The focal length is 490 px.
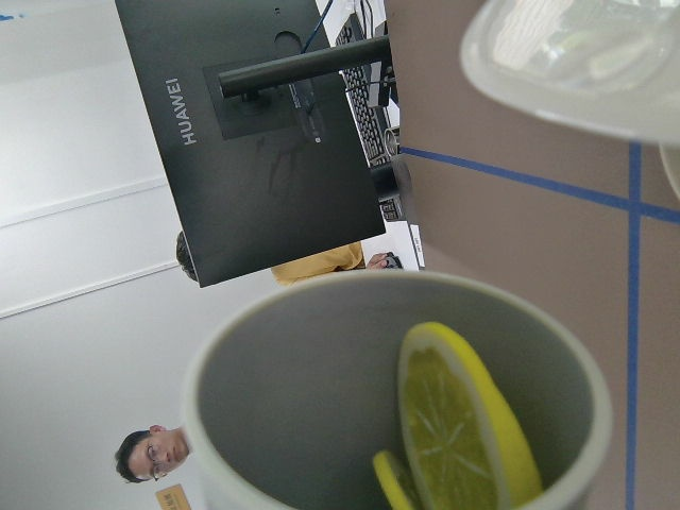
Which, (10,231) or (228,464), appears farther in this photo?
(10,231)

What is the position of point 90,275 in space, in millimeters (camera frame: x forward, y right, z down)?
(2471, -1260, 112)

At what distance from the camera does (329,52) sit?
732mm

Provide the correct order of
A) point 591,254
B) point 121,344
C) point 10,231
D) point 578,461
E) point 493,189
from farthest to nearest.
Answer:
point 121,344 → point 10,231 → point 493,189 → point 591,254 → point 578,461

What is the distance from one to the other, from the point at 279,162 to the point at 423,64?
11.10 inches

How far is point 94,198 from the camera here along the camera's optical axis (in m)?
2.398

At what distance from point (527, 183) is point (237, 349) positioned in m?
0.425

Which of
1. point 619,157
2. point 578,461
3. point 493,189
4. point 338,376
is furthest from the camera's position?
point 493,189

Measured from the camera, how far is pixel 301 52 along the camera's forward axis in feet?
2.699

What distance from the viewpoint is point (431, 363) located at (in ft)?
0.409

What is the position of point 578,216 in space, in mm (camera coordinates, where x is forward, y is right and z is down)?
(426, 206, -32)

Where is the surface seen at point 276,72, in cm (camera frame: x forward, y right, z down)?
(72.1, -9.5, -26.5)

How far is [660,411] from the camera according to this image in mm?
403

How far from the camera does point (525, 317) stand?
11.6 cm

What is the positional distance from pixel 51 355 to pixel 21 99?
125.3 cm

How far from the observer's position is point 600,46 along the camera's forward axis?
1.148ft

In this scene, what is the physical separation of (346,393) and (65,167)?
259.7 cm

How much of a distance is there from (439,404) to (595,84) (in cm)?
33.6

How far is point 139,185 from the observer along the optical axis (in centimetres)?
244.6

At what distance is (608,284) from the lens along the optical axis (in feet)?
1.368

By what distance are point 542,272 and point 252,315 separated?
441 millimetres

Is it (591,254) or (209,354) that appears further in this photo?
(591,254)

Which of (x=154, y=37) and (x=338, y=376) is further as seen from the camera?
(x=154, y=37)
